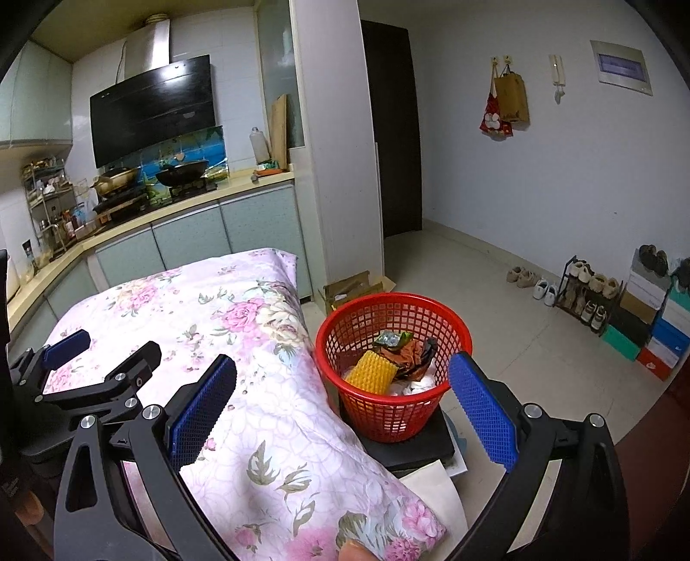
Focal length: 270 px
[request] Compute the depth of the spot at [331, 291] in camera coordinates.
A. 1.27 metres
B. 0.58 metres
C. 0.26 metres
[reply] A
[request] Compute the depth of the spot at [221, 214] in camera coordinates.
A. 1.14 metres
B. 1.99 metres
[reply] A
[request] Compute the depth of the spot at [486, 89] in camera coordinates.
A. 0.71 metres
B. 1.29 metres
[reply] B
[request] Compute the depth of the spot at [396, 173] in camera coordinates.
A. 3.52 metres
B. 2.15 metres
C. 9.49 metres
D. 5.78 metres
[reply] B
[request] Compute the depth of the spot at [184, 126] in camera coordinates.
A. 1.17 metres
B. 1.66 metres
[reply] A
